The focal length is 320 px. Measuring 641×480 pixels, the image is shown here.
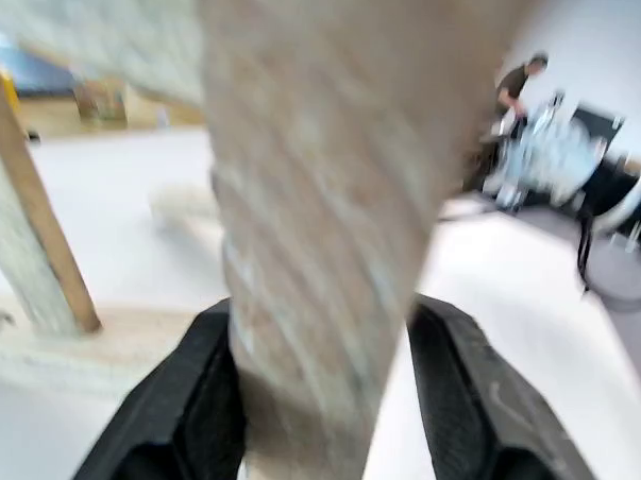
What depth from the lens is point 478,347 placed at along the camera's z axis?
63 mm

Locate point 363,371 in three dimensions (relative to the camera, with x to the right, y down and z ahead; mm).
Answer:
(8, 25, 58)

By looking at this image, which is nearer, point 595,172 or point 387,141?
point 387,141

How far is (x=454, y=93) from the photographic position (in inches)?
1.99

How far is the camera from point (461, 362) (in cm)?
5.9

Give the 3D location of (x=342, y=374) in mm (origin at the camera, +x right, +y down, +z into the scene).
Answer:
(4, 25, 58)

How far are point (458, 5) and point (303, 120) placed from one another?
2.6cm

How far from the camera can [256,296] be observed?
5.8 cm

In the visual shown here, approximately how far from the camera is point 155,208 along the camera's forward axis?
309 millimetres

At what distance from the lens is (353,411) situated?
6.1 centimetres

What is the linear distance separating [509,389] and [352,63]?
6.0cm

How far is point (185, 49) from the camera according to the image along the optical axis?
0.057 m

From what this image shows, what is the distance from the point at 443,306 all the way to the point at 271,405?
0.045 m

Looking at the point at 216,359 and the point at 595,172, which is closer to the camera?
the point at 216,359

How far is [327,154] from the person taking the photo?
0.053m

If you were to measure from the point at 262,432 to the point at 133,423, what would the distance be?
25 mm

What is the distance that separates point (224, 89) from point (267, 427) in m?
0.064

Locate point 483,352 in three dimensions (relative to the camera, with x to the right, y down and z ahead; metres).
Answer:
(0.032, 0.022, 0.062)

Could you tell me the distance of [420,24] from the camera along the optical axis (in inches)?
1.83
